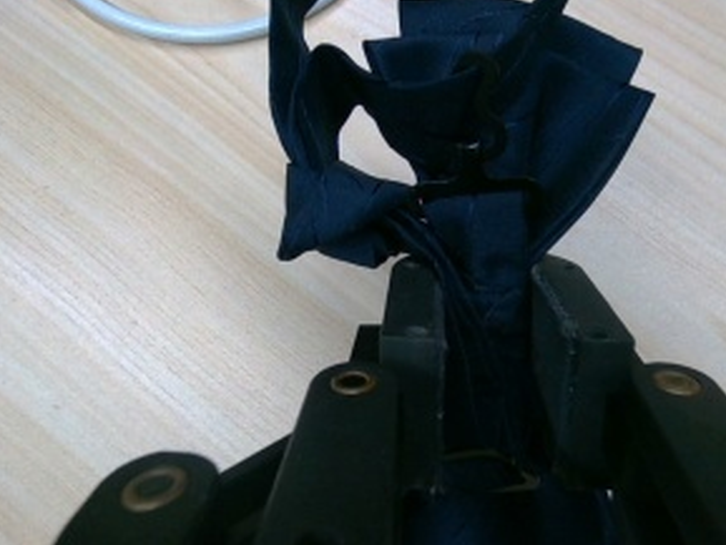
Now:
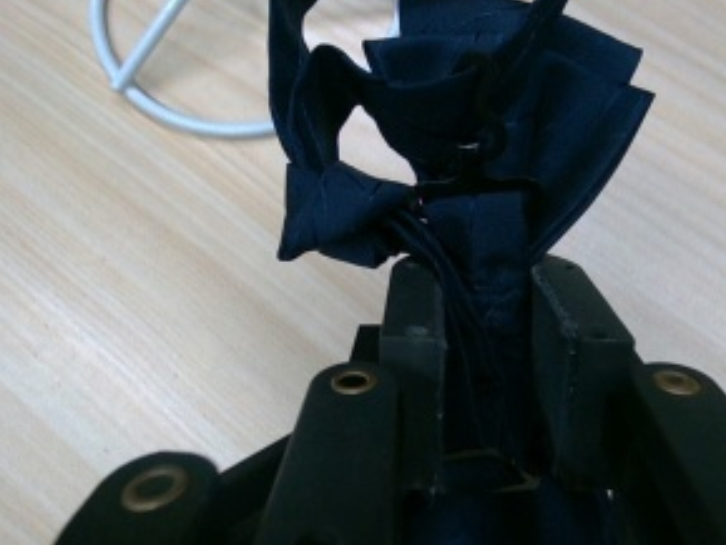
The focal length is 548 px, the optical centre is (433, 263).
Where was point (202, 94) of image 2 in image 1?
out of view
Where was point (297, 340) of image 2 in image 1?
[275, 280]
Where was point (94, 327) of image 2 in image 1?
[37, 267]
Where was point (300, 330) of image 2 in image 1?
[278, 269]
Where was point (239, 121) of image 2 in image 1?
[203, 24]
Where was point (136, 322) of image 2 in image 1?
[87, 261]
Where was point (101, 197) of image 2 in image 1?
[41, 114]
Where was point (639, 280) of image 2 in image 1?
[673, 212]
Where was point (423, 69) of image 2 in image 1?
on the gripper
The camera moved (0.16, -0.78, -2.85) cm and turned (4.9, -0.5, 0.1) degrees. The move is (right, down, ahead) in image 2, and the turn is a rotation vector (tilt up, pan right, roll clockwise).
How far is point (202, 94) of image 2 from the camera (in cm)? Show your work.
Same point in image 1: out of view, so can't triangulate
Estimated depth: about 22.3 cm
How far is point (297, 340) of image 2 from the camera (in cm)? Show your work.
Same point in image 1: (275, 280)
Lens distortion: small
With the camera's turn undone = (275, 280) rotated by (-4.9, 0.5, -0.1) degrees = (279, 327)
Parallax in x = 279 - 297 = -18 px
Pixels from centre = 279 - 433 = -154 px
Depth = (focal length * move right - pixels from centre * move ahead) / parallax = (548 * 0.16 - (-154) * (-2.85)) / (-18) = (87.68 - 438.9) / (-18) = -351.22 / (-18) = 19.5 cm
